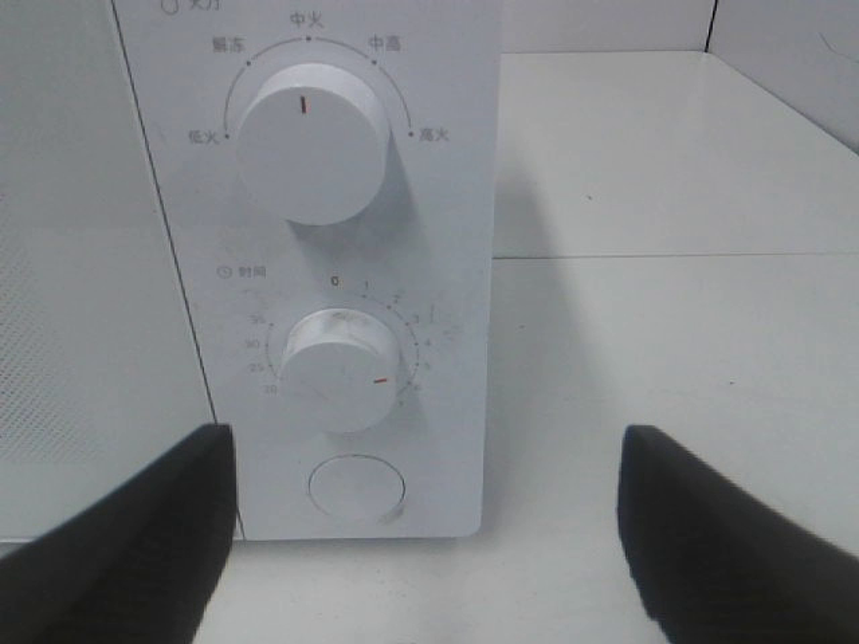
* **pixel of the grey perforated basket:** Not in view
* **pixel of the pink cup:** Pink cup not visible
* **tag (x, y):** Not in view
* **the timer knob @ column 342, row 369 left or right of hand:** left
